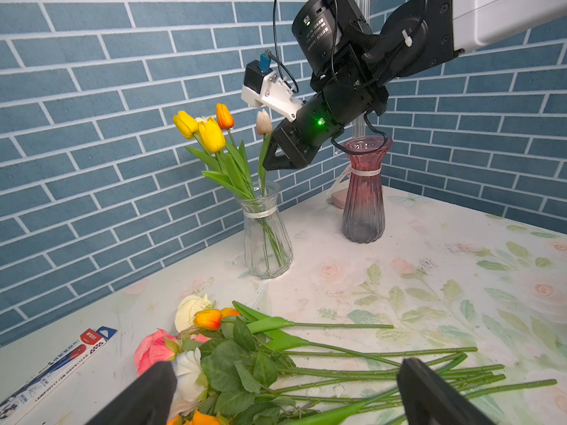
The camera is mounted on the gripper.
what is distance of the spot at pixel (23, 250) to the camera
46 centimeters
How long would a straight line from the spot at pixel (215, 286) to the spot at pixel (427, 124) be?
72 centimeters
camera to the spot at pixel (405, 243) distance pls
55 centimeters
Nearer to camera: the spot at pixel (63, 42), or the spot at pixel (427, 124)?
the spot at pixel (63, 42)
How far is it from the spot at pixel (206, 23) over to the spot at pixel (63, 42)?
26 centimeters
